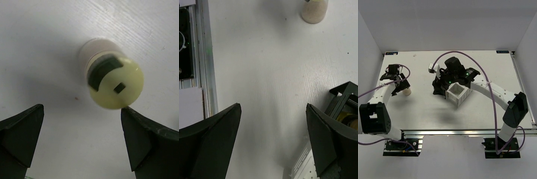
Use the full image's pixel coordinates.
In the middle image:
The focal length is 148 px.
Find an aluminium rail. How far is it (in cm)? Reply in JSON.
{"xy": [204, 54], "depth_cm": 40.5}
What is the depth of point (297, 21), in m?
0.38
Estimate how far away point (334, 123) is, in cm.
9.4
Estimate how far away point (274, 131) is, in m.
0.36
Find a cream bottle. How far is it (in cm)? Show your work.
Location: (314, 9)
Edge pixels: (301, 10), (326, 10)
Size in the image = 326 - 301 = 25 px
Actual size ~ 6.0 cm
Distance from the camera = focal length * actual size / size in the image = 148 * 6.0 / 25 = 35.5 cm
